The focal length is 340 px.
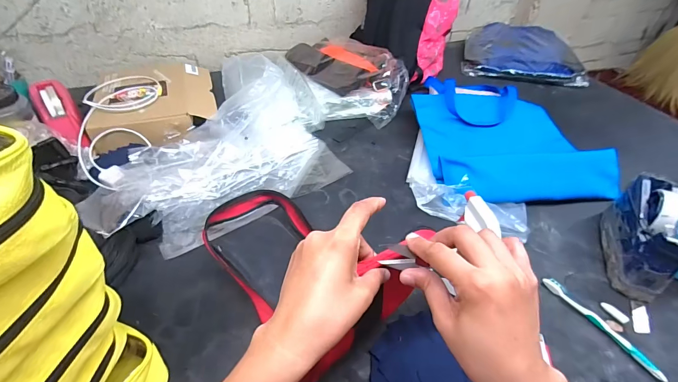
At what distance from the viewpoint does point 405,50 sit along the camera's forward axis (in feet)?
3.145

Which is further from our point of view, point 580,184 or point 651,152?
point 651,152

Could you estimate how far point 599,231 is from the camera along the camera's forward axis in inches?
25.85

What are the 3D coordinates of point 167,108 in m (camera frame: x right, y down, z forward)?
(-0.403, -0.195, 0.804)

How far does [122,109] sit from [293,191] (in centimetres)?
45.1

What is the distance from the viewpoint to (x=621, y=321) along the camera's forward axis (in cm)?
51.5

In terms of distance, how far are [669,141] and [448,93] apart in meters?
0.623

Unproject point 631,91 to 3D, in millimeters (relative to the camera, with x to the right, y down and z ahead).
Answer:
(1371, -466, 1601)

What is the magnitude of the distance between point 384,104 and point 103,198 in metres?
0.670

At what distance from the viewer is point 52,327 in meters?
0.274

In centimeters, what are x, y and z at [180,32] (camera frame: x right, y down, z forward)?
(-47.3, -47.3, 102.0)

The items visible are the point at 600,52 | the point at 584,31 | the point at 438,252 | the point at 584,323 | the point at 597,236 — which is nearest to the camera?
the point at 438,252

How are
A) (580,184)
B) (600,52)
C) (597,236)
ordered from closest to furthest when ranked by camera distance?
(597,236)
(580,184)
(600,52)

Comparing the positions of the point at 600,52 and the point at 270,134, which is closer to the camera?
the point at 270,134

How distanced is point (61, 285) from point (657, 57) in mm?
2104

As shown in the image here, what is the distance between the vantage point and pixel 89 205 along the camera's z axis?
51.7 centimetres

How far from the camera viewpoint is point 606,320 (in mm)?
526

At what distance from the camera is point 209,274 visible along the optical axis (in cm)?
56.3

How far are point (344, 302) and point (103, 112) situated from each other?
785 millimetres

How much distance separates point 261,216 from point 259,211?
11 millimetres

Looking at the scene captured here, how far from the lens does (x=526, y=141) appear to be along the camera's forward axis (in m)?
0.813

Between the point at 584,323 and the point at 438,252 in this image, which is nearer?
the point at 438,252

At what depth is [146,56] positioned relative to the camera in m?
1.026
